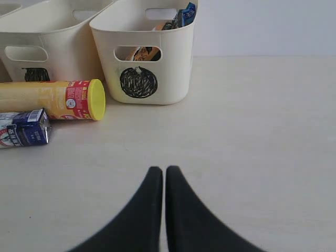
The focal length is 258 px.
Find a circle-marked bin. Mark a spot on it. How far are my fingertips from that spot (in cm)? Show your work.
Where the fingertips would meet: at (165, 183), depth ≈ 12.0 cm
Circle-marked bin: at (158, 79), depth ≈ 44.7 cm
Forward = object depth - fingertip depth = 44.7 - 12.0 = 32.7 cm
Right of the fingertips ≈ -1.5 cm
Down from the fingertips ≈ -9.4 cm
Straight-line distance = sqrt(forward^2 + right^2 + down^2) = sqrt(32.7^2 + (-1.5)^2 + (-9.4)^2) = 34.1 cm
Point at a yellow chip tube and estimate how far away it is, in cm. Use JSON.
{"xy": [53, 100], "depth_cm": 42.1}
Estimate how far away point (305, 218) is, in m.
0.29
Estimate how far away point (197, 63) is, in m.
0.63
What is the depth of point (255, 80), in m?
0.55
